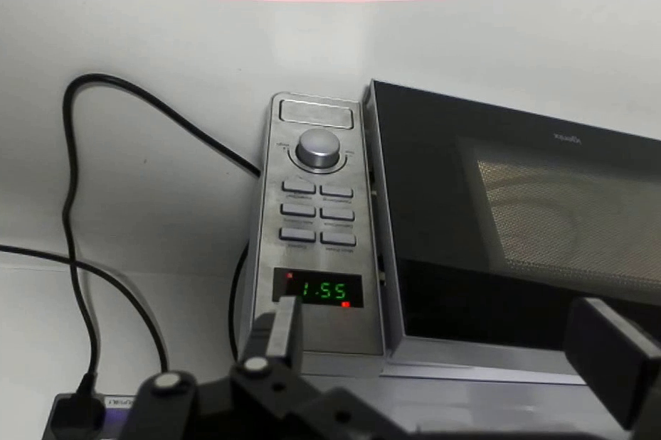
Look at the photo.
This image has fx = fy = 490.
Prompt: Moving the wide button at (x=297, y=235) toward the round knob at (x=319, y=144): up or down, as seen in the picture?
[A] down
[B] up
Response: B

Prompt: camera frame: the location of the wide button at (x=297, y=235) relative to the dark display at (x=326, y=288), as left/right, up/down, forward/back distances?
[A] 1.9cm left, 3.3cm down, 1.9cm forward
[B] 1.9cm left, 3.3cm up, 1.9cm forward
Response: B

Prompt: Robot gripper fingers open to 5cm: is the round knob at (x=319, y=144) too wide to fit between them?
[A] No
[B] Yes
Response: A

